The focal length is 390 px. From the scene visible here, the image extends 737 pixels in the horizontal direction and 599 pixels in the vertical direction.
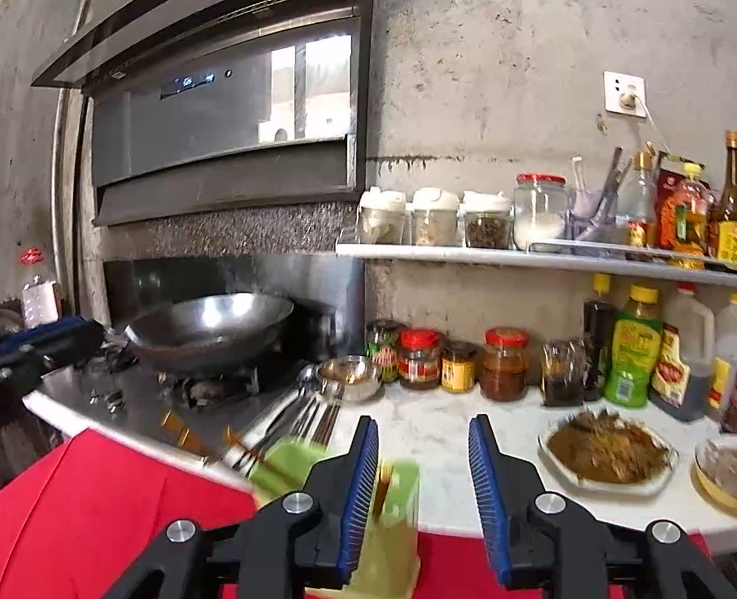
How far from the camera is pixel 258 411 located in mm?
683

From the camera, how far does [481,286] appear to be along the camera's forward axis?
2.477 ft

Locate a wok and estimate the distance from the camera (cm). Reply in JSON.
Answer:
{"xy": [212, 329], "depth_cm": 85.7}

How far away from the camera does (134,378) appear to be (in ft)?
2.65

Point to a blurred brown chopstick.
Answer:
(383, 484)

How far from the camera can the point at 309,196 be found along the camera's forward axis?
0.78m

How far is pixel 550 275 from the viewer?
70.1 centimetres

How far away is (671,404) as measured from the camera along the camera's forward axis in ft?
1.85

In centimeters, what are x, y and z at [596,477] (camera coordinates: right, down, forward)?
(29.7, 23.5, 41.5)

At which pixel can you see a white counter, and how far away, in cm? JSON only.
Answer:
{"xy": [447, 418], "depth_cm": 66.1}

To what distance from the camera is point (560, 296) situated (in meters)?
0.70

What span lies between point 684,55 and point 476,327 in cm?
77.3

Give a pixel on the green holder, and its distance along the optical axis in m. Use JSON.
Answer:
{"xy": [390, 551], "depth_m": 0.273}

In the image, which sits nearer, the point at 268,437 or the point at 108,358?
the point at 268,437

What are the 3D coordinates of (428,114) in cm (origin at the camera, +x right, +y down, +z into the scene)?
(10.8, -37.0, 71.1)

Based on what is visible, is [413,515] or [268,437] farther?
[268,437]

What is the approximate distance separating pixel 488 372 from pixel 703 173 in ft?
2.04

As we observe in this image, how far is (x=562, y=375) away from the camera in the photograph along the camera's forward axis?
0.66m

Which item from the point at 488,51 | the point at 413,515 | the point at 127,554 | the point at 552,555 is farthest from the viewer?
the point at 488,51

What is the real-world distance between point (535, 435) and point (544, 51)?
73.0cm

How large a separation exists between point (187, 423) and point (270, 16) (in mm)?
823
